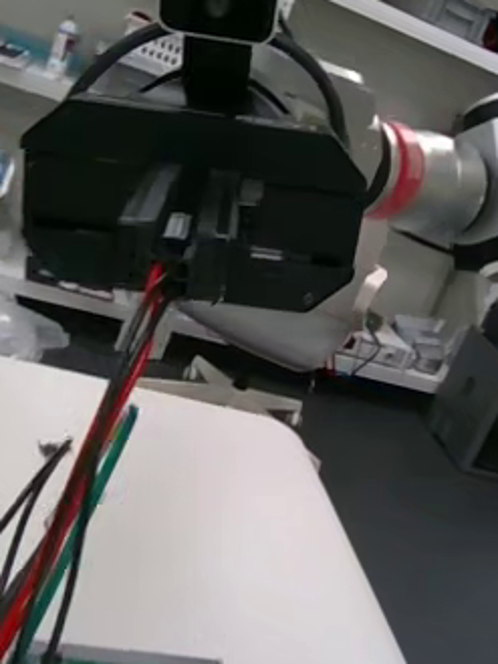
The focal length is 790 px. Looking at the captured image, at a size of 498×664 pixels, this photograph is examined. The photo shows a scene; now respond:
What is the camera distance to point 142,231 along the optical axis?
0.211 metres

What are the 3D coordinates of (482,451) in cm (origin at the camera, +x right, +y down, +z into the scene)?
(96.0, 48.8, 322.3)

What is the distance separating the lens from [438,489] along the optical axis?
2.905 m

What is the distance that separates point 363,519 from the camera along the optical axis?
249.1 cm

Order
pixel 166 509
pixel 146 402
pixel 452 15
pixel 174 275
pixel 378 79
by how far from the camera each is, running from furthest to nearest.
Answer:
1. pixel 378 79
2. pixel 452 15
3. pixel 146 402
4. pixel 166 509
5. pixel 174 275

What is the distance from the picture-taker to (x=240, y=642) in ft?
2.226

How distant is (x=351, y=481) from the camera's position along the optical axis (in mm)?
2697

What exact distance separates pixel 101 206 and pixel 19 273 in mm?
2736

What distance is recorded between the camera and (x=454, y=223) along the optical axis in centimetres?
52.4

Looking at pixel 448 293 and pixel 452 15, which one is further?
pixel 448 293

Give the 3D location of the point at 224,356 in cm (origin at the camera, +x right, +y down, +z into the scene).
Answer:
(-9.7, 9.7, 326.4)

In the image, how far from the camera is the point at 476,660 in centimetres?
202.0

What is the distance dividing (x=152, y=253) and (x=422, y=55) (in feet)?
10.967

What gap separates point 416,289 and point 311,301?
3594 mm

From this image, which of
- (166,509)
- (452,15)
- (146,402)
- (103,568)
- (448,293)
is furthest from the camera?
(448,293)

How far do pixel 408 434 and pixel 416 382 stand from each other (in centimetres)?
25.4

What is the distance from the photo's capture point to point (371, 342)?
332.8 centimetres

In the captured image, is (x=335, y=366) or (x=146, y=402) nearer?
(x=146, y=402)

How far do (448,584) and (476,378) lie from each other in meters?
1.103

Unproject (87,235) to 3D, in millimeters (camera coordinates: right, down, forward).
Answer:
(-56, -34, 278)

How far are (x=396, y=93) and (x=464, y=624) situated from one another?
2.155 metres

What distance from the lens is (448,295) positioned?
380.0cm
